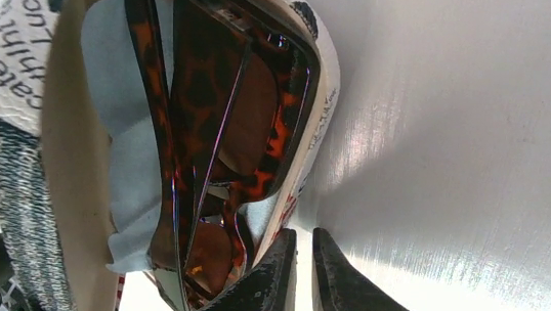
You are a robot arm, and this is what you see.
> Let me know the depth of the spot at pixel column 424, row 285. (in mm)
The distance between the lens and the spot at pixel column 424, row 285 is 128 mm.
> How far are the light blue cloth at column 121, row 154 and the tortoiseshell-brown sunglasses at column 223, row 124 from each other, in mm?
The estimated distance from the tortoiseshell-brown sunglasses at column 223, row 124 to the light blue cloth at column 121, row 154 is 34 mm.
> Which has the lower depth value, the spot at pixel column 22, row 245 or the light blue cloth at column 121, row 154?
Looking at the spot at pixel column 22, row 245 and the light blue cloth at column 121, row 154, the camera sits closer to the spot at pixel column 22, row 245.
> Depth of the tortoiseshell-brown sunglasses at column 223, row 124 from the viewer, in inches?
Along the camera's viewing axis, the tortoiseshell-brown sunglasses at column 223, row 124 is 4.9 in out.
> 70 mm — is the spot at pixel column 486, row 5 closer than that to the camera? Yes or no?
no
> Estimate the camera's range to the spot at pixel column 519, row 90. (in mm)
In camera coordinates, the spot at pixel column 519, row 90 has a depth of 88 mm.
